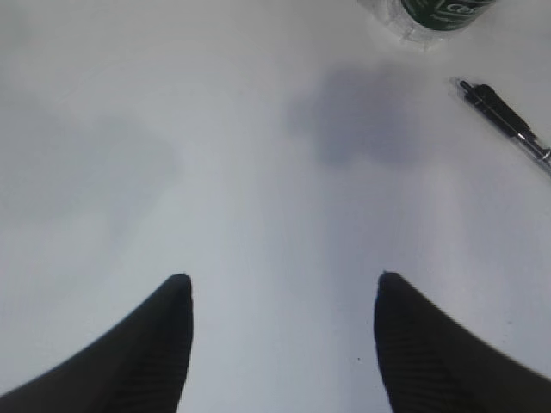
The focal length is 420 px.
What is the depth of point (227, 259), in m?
0.285
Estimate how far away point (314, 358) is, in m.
0.286
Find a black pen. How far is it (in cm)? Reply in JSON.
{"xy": [480, 96], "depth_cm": 28.8}
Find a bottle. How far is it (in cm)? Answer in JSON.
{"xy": [427, 21], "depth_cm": 27.0}
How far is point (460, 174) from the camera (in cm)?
29.3
